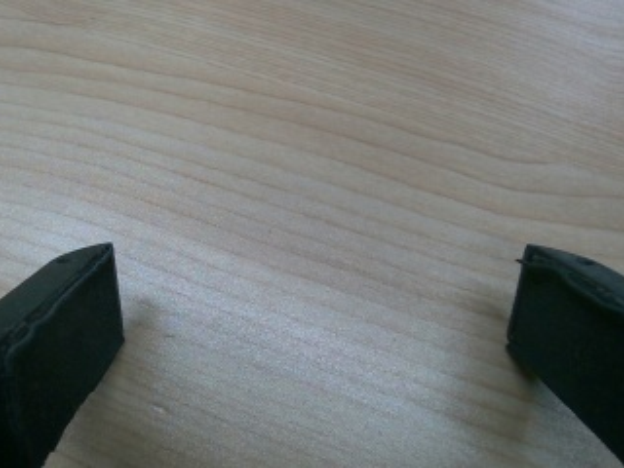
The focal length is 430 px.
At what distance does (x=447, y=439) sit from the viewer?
9.4 cm

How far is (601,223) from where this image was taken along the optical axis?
121 mm

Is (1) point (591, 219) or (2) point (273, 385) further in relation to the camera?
(1) point (591, 219)

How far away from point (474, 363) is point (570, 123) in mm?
83

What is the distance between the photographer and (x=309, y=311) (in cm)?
10.4

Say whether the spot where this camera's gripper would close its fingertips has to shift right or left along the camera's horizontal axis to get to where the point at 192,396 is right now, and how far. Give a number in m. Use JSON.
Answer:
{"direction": "left", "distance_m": 0.026}

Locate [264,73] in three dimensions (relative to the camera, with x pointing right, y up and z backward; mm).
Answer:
(-16, 52, -136)

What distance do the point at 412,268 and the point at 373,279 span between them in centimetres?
1.1

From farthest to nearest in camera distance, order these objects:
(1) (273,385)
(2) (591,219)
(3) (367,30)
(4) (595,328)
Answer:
(3) (367,30) → (2) (591,219) → (1) (273,385) → (4) (595,328)

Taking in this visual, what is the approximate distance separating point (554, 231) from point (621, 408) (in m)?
0.060

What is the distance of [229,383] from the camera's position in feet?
0.314

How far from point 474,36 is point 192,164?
4.17 inches

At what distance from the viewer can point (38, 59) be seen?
0.437ft

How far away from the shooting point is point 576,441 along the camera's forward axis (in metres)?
0.096

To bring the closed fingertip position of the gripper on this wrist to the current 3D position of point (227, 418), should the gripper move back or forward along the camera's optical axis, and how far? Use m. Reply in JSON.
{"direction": "back", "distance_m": 0.020}

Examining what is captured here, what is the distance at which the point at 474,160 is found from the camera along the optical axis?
0.127 m

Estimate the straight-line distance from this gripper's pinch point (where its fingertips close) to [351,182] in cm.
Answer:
2.5

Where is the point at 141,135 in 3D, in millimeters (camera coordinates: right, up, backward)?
(-51, 30, -123)

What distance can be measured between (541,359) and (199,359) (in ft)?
0.232

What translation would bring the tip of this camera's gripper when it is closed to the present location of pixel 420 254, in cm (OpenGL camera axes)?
(2.9, 0.1, 0.0)

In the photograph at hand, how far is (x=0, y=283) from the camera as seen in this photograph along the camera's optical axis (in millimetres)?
101

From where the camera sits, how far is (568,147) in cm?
13.1

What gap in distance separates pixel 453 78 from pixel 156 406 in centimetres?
12.9

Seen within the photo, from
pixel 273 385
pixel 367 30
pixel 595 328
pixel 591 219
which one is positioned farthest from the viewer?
pixel 367 30

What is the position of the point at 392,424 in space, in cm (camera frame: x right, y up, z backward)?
(1.8, -4.2, -9.5)

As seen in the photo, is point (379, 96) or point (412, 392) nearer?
point (412, 392)

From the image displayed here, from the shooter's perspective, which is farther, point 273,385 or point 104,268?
point 273,385
